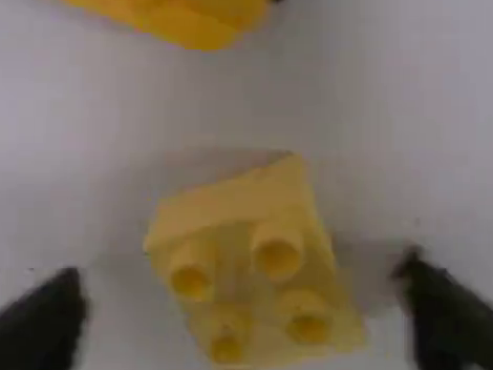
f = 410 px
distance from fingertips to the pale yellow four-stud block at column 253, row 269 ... 2.5 centimeters
